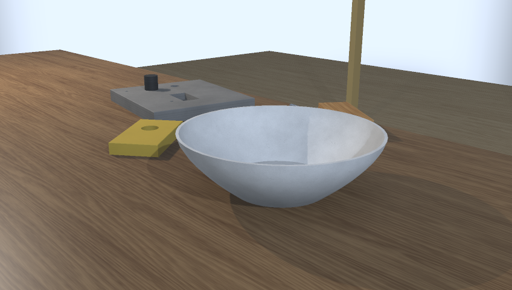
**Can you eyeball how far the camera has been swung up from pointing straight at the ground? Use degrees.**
72

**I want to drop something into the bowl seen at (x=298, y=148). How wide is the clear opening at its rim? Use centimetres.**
19.1

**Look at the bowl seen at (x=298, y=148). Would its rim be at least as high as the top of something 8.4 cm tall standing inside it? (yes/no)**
no

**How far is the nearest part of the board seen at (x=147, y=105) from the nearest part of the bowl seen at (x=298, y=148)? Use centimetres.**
17.9

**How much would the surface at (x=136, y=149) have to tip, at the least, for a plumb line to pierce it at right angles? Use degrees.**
90

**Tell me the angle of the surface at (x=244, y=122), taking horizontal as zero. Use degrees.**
56

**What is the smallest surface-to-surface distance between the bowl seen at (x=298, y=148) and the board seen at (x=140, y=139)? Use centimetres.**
7.4

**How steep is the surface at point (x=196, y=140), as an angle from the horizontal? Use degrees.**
53

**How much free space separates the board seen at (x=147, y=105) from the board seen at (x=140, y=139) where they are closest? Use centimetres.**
2.2

